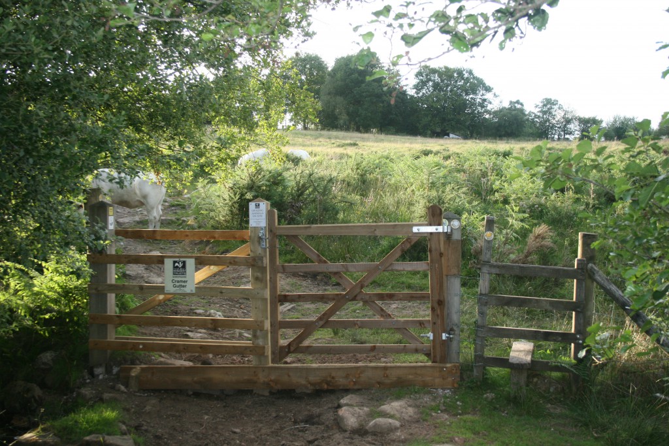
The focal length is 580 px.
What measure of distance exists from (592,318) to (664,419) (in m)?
1.09

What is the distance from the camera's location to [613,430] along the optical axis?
5.01 metres

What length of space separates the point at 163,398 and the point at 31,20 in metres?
3.85

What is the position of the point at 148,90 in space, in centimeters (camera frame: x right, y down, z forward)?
(-223, -159, 700)

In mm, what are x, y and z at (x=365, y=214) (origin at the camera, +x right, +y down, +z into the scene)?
(684, -187, 12867)

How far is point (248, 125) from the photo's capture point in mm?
8227

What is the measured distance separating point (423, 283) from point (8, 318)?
629 centimetres

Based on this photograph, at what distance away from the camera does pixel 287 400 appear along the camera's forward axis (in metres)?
6.10

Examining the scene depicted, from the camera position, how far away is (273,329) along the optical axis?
6172 mm

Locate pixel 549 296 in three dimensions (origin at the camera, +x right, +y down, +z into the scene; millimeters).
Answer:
(3362, 1156, 9148)

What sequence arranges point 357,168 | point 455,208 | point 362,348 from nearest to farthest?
point 362,348
point 455,208
point 357,168

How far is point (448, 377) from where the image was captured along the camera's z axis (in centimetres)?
599

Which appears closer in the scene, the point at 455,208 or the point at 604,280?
the point at 604,280

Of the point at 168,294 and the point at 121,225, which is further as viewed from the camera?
the point at 121,225

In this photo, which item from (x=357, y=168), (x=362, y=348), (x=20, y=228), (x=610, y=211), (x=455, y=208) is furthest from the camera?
(x=357, y=168)

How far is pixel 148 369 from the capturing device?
20.6ft

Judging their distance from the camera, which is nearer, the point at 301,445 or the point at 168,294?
the point at 301,445

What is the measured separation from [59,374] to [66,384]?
186 millimetres

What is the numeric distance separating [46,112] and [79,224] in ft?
3.35

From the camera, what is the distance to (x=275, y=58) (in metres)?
7.78

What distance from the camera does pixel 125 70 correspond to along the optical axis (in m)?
6.22

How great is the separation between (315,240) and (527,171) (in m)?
8.24

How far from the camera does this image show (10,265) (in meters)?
5.13
